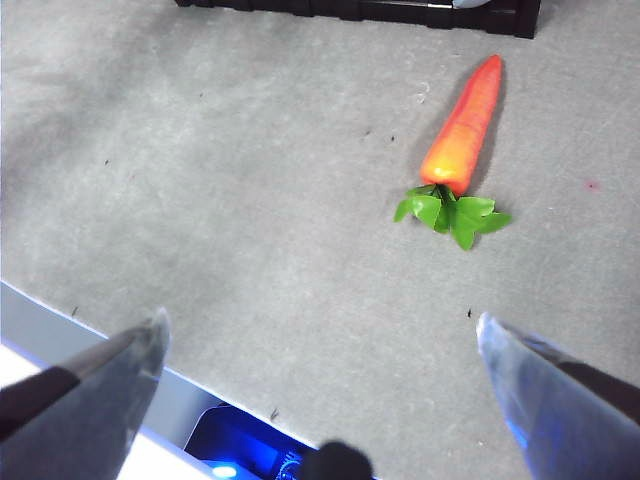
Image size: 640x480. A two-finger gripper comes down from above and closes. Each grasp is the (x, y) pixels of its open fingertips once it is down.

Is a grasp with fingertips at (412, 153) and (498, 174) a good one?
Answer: Yes

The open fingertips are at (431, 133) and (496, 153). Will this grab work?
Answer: Yes

